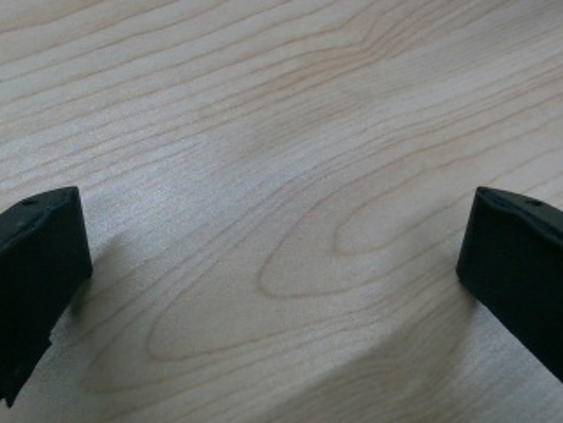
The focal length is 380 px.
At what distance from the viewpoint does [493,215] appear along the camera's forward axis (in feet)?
0.266

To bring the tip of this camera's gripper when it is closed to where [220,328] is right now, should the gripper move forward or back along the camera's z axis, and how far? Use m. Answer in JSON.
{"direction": "back", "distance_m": 0.022}

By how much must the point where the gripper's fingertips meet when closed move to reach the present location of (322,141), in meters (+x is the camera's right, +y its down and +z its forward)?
(0.012, -0.022, 0.001)

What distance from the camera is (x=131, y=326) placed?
87 mm

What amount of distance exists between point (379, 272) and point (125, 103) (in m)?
0.087

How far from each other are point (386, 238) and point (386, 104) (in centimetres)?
4.4

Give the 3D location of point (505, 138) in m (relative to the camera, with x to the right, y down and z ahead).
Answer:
(0.067, -0.022, 0.121)

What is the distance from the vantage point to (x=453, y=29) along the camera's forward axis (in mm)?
137

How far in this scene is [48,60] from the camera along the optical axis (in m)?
0.114

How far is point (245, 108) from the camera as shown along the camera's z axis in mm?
115

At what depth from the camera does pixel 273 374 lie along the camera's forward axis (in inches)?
3.44

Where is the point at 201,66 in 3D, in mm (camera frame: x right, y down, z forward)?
(-25, -46, 119)

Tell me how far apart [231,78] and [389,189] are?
58 mm

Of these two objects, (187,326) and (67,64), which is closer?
(187,326)

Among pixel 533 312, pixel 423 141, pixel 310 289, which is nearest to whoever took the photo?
pixel 533 312

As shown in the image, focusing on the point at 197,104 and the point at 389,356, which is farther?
the point at 197,104

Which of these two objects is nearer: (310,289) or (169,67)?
(310,289)

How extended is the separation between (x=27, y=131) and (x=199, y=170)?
52mm

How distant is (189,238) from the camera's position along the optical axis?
0.319ft

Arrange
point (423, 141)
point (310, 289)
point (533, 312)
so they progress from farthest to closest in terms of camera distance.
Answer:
point (423, 141), point (310, 289), point (533, 312)

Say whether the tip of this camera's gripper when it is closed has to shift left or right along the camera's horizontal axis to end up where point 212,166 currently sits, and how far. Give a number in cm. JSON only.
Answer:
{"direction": "left", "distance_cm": 2.0}

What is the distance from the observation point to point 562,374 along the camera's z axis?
70 millimetres

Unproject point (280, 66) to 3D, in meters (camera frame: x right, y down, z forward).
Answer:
(-0.001, -0.046, 0.122)

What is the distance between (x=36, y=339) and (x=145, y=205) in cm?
4.6

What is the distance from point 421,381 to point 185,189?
0.245 feet

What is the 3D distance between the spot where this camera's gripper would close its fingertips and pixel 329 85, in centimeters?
4.5

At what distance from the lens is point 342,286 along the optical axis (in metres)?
0.097
